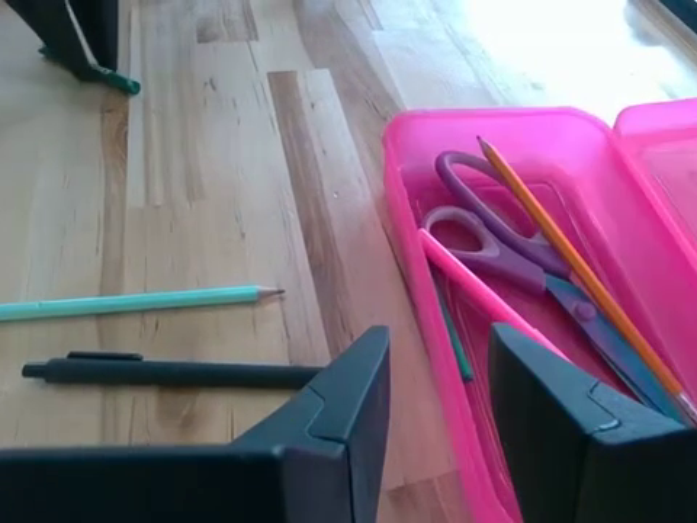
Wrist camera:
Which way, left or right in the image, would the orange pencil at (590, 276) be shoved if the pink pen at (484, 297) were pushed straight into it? right
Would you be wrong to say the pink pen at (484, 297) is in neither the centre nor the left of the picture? no
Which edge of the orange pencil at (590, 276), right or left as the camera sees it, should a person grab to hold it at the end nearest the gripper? left
